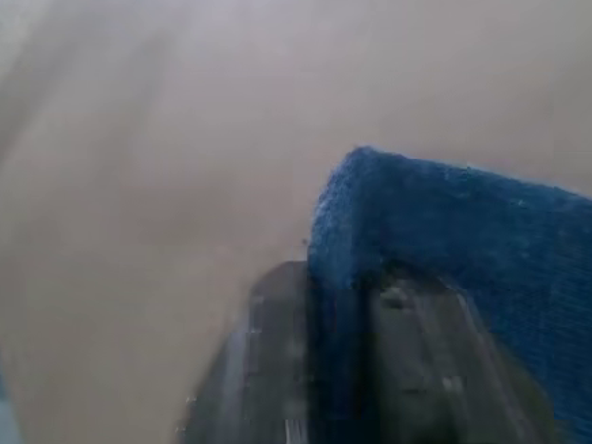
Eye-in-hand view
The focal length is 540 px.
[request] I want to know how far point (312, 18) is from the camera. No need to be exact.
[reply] 18 cm.
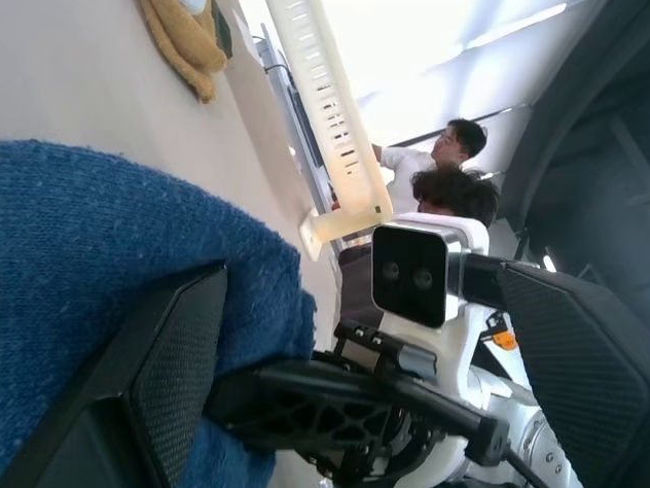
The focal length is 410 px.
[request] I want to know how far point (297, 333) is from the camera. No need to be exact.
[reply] 14 cm.
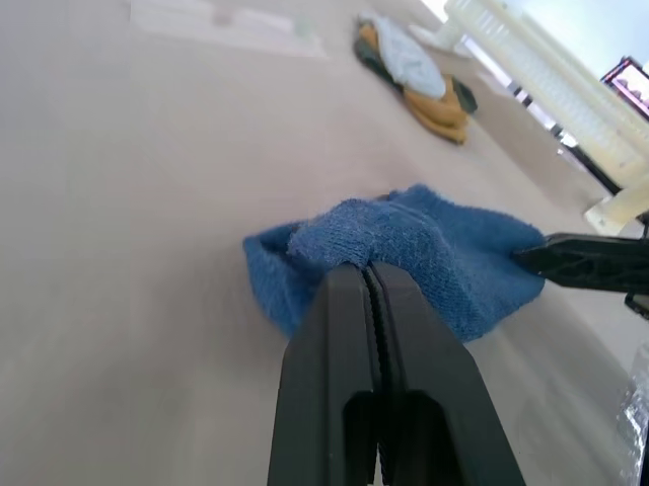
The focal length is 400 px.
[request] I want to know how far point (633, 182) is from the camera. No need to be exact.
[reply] 46 cm.
